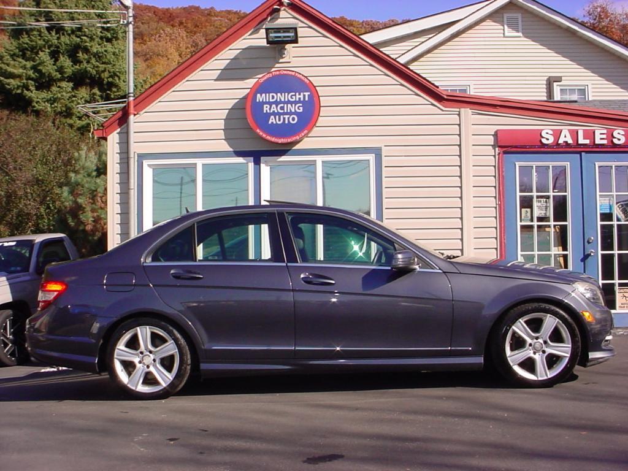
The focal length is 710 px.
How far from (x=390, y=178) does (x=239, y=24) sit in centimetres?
288

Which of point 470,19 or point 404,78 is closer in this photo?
point 404,78

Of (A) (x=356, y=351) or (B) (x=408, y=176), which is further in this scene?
(B) (x=408, y=176)

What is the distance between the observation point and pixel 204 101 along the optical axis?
9.70 m

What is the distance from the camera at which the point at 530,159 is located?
9547mm

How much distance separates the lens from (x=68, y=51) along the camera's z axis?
27.3 m

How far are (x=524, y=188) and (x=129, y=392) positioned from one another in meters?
6.03

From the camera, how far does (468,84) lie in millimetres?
16906

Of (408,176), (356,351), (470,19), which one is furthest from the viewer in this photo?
(470,19)

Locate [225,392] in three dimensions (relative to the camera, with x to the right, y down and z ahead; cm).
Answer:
(-80, 141, 641)

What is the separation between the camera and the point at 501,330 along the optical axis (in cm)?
589

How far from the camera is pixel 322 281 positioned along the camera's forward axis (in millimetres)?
5859

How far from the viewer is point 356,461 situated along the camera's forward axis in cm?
435

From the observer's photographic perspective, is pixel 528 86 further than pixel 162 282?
Yes

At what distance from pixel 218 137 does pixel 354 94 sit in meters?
1.92

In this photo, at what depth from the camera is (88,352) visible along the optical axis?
5891 mm

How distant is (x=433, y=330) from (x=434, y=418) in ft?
2.74

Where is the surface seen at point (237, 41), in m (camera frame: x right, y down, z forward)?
(-1.04, -2.62, 9.65)

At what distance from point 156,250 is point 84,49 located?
2375 centimetres

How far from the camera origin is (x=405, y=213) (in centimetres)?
955

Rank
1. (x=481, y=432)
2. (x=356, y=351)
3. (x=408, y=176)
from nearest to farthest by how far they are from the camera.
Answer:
(x=481, y=432) < (x=356, y=351) < (x=408, y=176)

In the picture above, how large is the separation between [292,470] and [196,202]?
5.96 m

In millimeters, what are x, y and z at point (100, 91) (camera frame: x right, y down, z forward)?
(-8315, -5595, 27781)
